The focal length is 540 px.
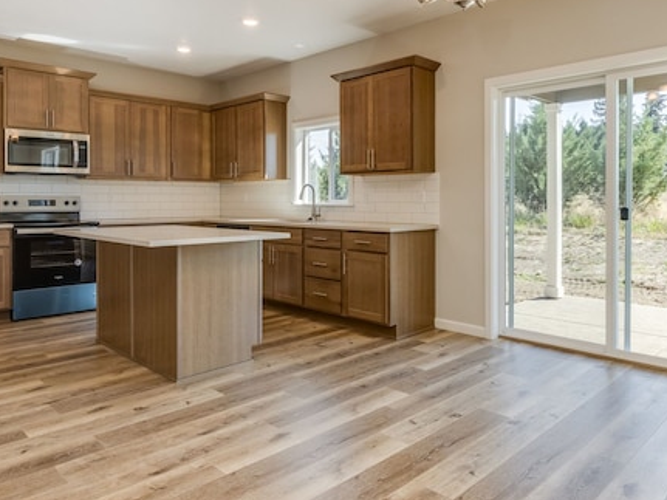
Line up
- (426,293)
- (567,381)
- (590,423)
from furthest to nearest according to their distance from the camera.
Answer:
(426,293) → (567,381) → (590,423)

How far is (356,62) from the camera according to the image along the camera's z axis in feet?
17.3

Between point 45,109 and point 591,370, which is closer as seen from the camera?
point 591,370

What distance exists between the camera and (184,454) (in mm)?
2504

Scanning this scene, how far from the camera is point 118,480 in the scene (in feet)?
7.51

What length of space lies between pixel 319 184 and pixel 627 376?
12.0ft

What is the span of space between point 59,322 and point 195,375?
2.32 metres

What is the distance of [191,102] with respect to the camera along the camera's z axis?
667cm

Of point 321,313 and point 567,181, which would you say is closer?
point 567,181

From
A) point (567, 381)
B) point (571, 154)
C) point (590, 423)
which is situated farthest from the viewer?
point (571, 154)

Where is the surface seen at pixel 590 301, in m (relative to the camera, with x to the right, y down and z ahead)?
(1.90, 0.37, 3.90)

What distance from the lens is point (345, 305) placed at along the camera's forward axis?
15.5 ft

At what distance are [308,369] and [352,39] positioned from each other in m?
3.26

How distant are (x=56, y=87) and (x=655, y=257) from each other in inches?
218

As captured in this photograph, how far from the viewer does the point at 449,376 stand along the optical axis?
346 cm

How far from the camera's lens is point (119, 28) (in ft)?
16.3

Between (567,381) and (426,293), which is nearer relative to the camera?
(567,381)

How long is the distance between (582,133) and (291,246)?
110 inches

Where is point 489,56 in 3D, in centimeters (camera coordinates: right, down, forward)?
(126, -156, 416)

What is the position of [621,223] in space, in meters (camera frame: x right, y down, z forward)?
(2.01, -0.18, 3.63)

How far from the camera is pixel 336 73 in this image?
540cm

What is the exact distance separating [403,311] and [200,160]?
359cm

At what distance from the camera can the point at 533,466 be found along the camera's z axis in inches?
90.8
